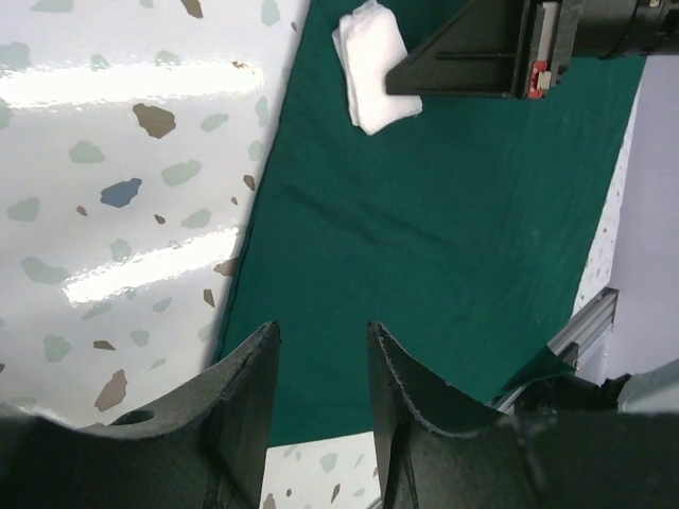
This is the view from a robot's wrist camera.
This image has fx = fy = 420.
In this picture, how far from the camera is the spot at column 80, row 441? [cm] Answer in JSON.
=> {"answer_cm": 3.8}
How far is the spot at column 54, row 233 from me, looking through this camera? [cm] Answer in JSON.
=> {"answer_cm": 18.1}
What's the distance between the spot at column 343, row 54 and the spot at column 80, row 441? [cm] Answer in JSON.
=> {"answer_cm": 25.8}
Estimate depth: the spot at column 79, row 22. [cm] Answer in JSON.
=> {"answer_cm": 17.0}
